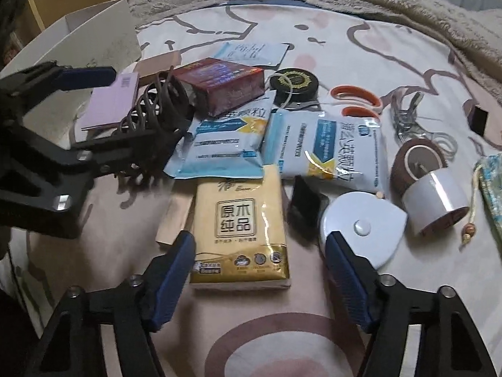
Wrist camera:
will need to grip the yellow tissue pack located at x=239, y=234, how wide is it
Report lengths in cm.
Roughly 5.1 cm.
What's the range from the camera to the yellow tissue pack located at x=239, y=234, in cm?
Somewhere near 11.7 cm.
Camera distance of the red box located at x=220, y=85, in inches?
I'd say 6.4 in.
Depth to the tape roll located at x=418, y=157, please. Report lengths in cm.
About 13.0 cm from the camera.
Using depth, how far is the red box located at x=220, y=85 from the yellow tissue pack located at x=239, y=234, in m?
approx 0.110 m
